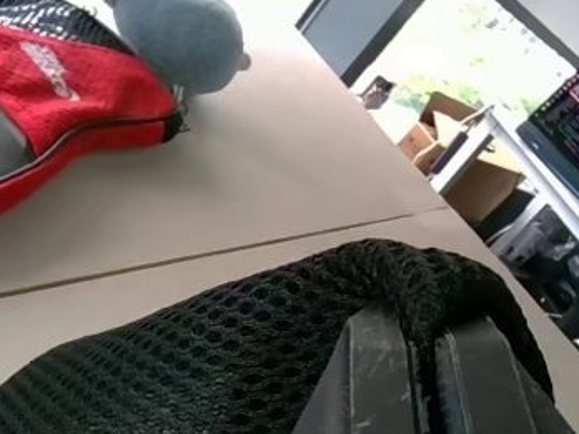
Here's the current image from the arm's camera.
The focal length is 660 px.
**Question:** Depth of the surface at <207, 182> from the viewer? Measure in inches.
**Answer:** About 14.2 inches.

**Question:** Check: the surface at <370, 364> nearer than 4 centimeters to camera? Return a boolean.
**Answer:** False

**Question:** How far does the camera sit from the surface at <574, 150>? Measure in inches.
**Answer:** It's roughly 60.3 inches from the lens.

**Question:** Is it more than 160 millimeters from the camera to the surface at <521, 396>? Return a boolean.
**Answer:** False

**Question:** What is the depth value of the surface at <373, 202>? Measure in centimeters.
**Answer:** Approximately 50.3 centimeters.

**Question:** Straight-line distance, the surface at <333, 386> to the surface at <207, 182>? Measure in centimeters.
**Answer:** The distance is about 29.8 centimeters.

